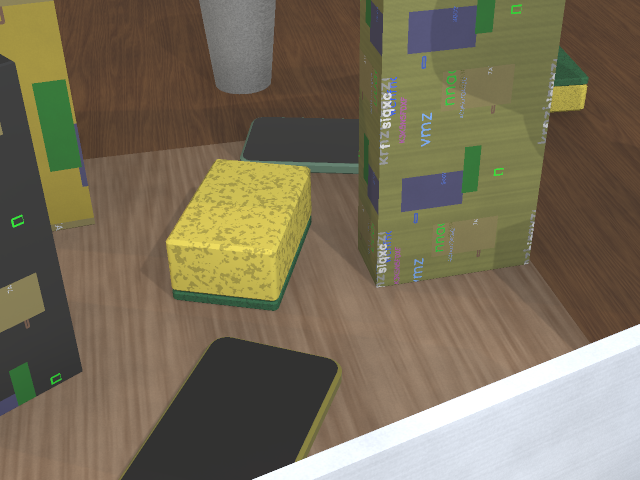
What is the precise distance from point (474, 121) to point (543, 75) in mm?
41

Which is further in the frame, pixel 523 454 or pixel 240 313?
pixel 240 313

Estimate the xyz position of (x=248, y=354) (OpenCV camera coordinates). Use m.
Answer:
(-0.036, 0.058, 0.451)

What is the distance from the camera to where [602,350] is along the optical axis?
282mm

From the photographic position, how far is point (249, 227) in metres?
0.489

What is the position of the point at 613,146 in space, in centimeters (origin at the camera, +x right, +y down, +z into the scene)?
(21.1, -6.7, 64.6)

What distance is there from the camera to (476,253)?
0.511 metres

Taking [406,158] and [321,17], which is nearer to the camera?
[406,158]

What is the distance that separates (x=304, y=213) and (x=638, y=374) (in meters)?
0.277

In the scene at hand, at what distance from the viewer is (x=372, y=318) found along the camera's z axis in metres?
0.486

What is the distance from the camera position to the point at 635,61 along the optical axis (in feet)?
2.532

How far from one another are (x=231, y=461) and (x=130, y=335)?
11.5 cm

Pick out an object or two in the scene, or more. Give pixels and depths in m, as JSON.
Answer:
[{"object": "sponge", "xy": [241, 235], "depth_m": 0.483}]

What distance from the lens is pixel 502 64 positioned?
448 millimetres

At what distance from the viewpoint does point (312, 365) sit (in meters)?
0.444

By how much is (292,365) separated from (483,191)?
0.142m

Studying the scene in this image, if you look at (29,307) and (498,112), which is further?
(498,112)

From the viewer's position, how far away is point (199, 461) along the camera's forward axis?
39.3 centimetres
